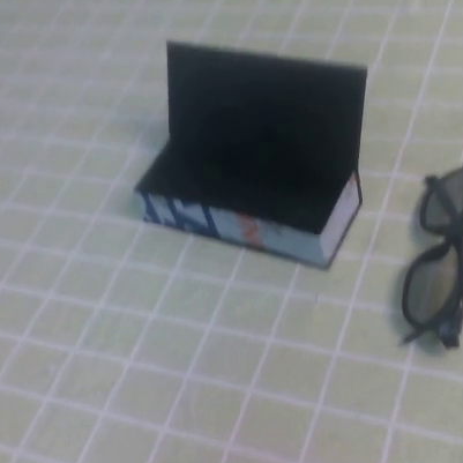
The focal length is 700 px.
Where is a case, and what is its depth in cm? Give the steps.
Pixel: (254, 122)
Endpoints: (237, 244), (279, 57)
Apparent span = sqrt((279 - 237)**2 + (244 - 57)**2) = 192 px
True span ~ 13.9 cm
Distance = focal length * true span / apparent span = 700 * 13.9 / 192 = 50.7 cm
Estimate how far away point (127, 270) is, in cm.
55.0
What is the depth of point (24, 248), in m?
0.59
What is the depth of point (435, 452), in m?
0.42
